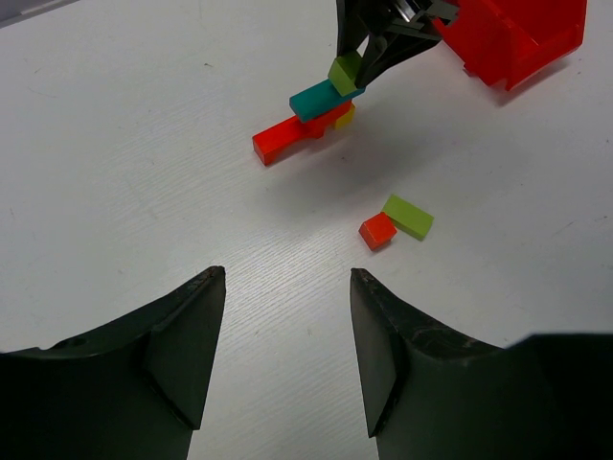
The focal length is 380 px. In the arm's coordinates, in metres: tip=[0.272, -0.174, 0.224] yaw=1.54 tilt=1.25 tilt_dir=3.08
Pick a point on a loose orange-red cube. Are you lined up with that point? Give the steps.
Loose orange-red cube: pixel (378, 231)
Where the gripper would land if it went straight down: (278, 333)
Gap right in the picture ≈ 0.094 m
Gap up in the picture ≈ 0.094 m
Picture right, in the arm's axes = (cos(yaw), sin(yaw)) = (cos(1.54), sin(1.54)) = (0.031, 1.000)
Picture up, in the arm's axes = (-sin(yaw), cos(yaw)) = (-1.000, 0.031)
Move = gap right * picture right + gap up * picture up = 0.094 * (0.031, 1.000) + 0.094 * (-1.000, 0.031) = (-0.091, 0.097) m
Goal = tip + move = (0.272, -0.174) + (-0.091, 0.097) = (0.181, -0.077) m
Distance to move = sqrt((-0.091)^2 + 0.097^2) = 0.133 m
Lined up (within 0.02 m)? 0.133 >= 0.02, so no
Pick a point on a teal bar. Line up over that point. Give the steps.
Teal bar: pixel (321, 98)
Where the gripper would land if it went straight down: (278, 333)
Gap right in the picture ≈ 0.036 m
Gap up in the picture ≈ 0.214 m
Picture right, in the arm's axes = (cos(yaw), sin(yaw)) = (cos(1.54), sin(1.54)) = (0.031, 1.000)
Picture up, in the arm's axes = (-sin(yaw), cos(yaw)) = (-1.000, 0.031)
Move = gap right * picture right + gap up * picture up = 0.036 * (0.031, 1.000) + 0.214 * (-1.000, 0.031) = (-0.213, 0.043) m
Goal = tip + move = (0.272, -0.174) + (-0.213, 0.043) = (0.059, -0.131) m
Distance to move = sqrt((-0.213)^2 + 0.043^2) = 0.217 m
Lined up before moving (within 0.02 m)? 0.217 >= 0.02, so no
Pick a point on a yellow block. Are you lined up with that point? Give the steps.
Yellow block: pixel (345, 117)
Where the gripper would land if it went straight down: (278, 333)
Gap right in the picture ≈ 0.068 m
Gap up in the picture ≈ 0.227 m
Picture right, in the arm's axes = (cos(yaw), sin(yaw)) = (cos(1.54), sin(1.54)) = (0.031, 1.000)
Picture up, in the arm's axes = (-sin(yaw), cos(yaw)) = (-1.000, 0.031)
Move = gap right * picture right + gap up * picture up = 0.068 * (0.031, 1.000) + 0.227 * (-1.000, 0.031) = (-0.225, 0.075) m
Goal = tip + move = (0.272, -0.174) + (-0.225, 0.075) = (0.047, -0.099) m
Distance to move = sqrt((-0.225)^2 + 0.075^2) = 0.237 m
Lined up (within 0.02 m)? 0.237 >= 0.02, so no
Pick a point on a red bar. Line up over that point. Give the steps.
Red bar: pixel (283, 139)
Where the gripper would land if it went straight down: (278, 333)
Gap right in the picture ≈ 0.000 m
Gap up in the picture ≈ 0.192 m
Picture right, in the arm's axes = (cos(yaw), sin(yaw)) = (cos(1.54), sin(1.54)) = (0.031, 1.000)
Picture up, in the arm's axes = (-sin(yaw), cos(yaw)) = (-1.000, 0.031)
Move = gap right * picture right + gap up * picture up = 0.000 * (0.031, 1.000) + 0.192 * (-1.000, 0.031) = (-0.192, 0.006) m
Goal = tip + move = (0.272, -0.174) + (-0.192, 0.006) = (0.080, -0.168) m
Distance to move = sqrt((-0.192)^2 + 0.006^2) = 0.192 m
Lined up before moving (within 0.02 m)? 0.192 >= 0.02, so no
